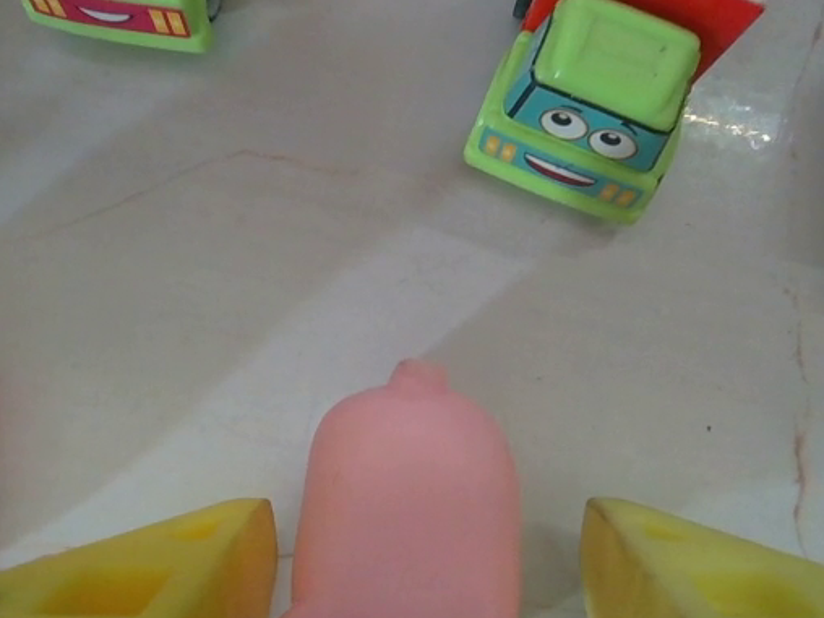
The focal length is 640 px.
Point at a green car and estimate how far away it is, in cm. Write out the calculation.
Position in the image: (578, 125)
Edges: (550, 198), (627, 6)
Apparent size = sqrt((627 - 550)**2 + (198 - 6)**2) = 207 px
Actual size ~ 3.0 cm
Distance from the camera = focal length * actual size / apparent size = 640 * 3.0 / 207 = 9.3 cm
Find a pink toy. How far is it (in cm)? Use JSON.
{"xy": [404, 576], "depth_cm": 7.3}
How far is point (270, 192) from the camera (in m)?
0.11
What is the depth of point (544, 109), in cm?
8.6
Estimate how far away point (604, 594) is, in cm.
8.4
